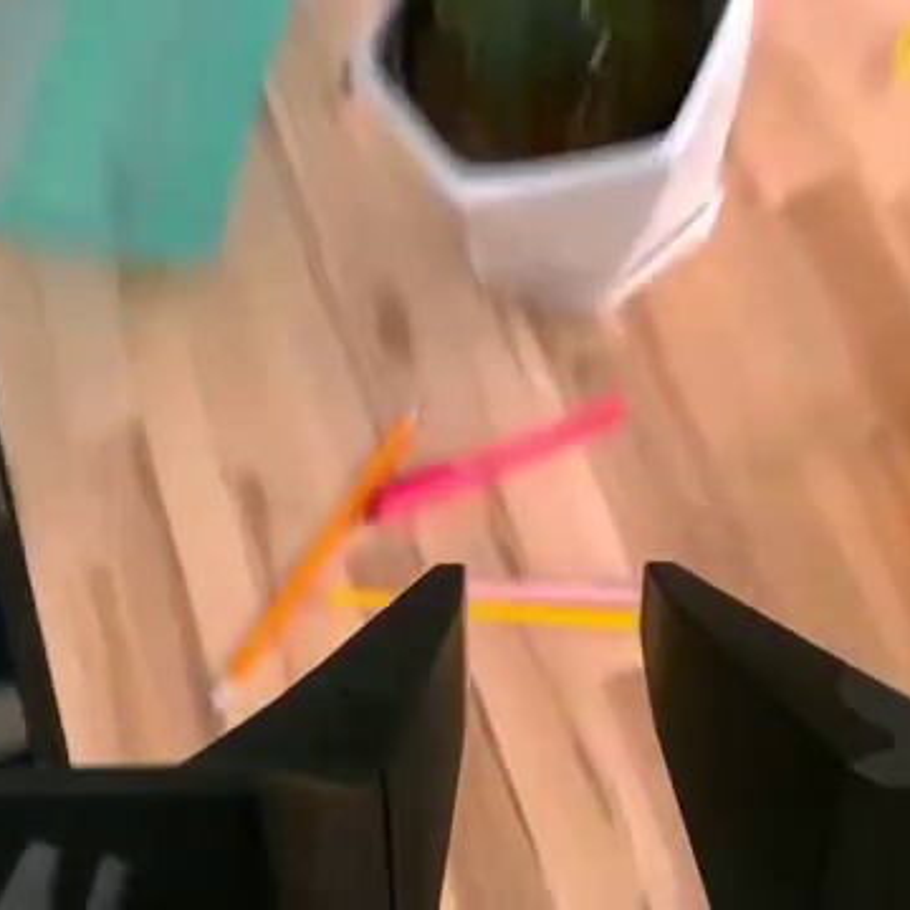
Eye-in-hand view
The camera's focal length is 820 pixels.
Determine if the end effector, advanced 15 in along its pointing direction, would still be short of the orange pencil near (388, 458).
No.
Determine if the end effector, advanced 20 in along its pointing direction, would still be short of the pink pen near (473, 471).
No.
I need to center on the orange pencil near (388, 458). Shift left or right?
Left.
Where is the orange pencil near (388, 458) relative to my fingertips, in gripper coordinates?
Left: 2.3 in, down: 3.6 in, forward: 11.5 in.
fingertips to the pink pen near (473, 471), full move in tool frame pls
Left: 0.6 in, down: 3.7 in, forward: 10.9 in.
